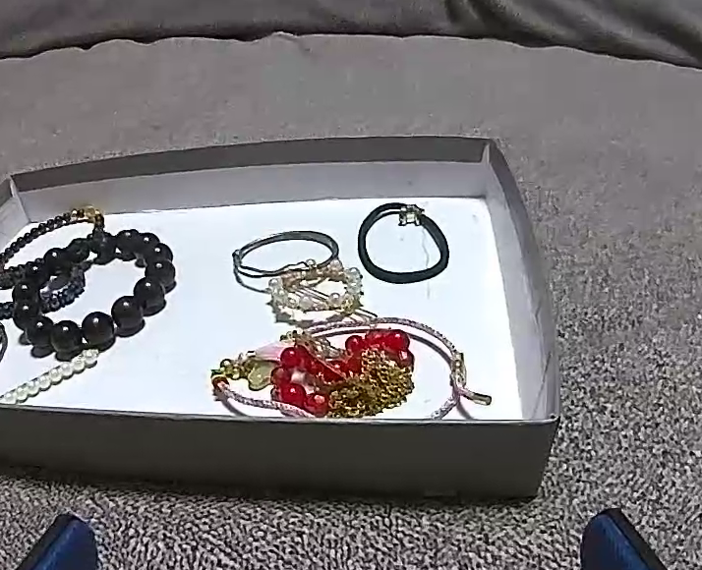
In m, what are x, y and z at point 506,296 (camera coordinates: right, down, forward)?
(0.065, 0.004, 0.249)

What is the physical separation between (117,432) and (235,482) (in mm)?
40

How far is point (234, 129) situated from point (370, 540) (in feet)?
1.14

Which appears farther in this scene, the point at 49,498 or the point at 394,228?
the point at 394,228

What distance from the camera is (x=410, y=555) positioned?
15.8 centimetres

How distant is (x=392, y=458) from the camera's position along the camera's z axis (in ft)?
0.54

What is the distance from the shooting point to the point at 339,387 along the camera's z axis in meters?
0.21

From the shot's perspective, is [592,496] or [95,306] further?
[95,306]

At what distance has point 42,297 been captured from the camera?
27.2 centimetres

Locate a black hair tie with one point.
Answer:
(405,242)

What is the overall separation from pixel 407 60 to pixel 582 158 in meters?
0.25

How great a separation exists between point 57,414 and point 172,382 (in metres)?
0.06

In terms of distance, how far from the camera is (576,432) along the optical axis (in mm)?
191

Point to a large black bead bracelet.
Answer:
(100,301)

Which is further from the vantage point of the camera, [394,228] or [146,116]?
[146,116]

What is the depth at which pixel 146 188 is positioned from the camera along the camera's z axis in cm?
33.4

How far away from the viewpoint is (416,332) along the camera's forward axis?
9.30 inches

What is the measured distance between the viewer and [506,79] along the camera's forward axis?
0.51 metres

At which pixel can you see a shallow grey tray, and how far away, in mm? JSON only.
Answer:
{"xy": [184, 448], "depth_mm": 171}

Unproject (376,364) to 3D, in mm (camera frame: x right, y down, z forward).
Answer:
(9, 28, 214)
